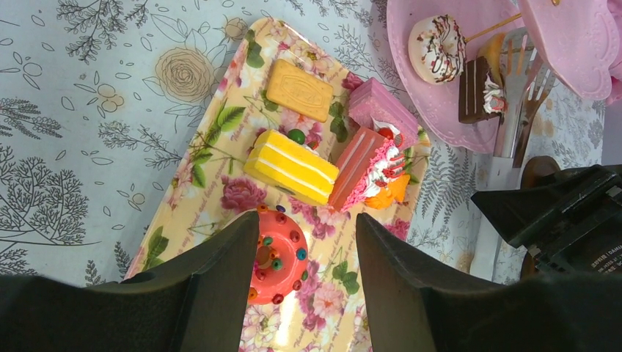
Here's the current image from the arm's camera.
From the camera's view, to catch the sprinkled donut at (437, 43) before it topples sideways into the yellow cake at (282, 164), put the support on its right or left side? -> left
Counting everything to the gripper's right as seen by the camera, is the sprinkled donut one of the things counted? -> yes
